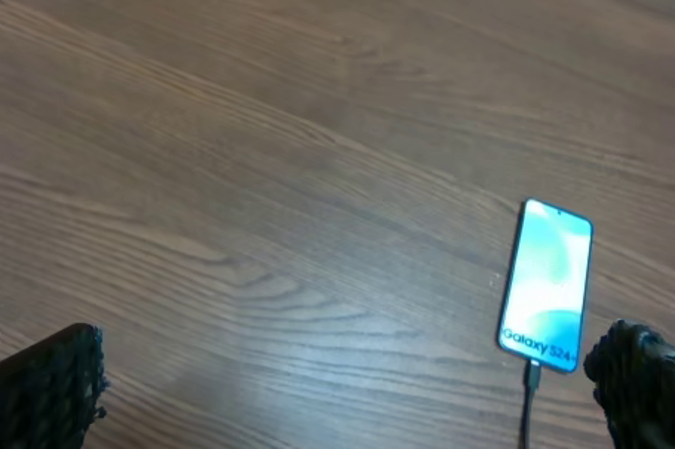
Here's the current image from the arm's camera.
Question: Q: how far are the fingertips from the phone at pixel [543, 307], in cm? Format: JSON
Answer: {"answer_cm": 41.4}

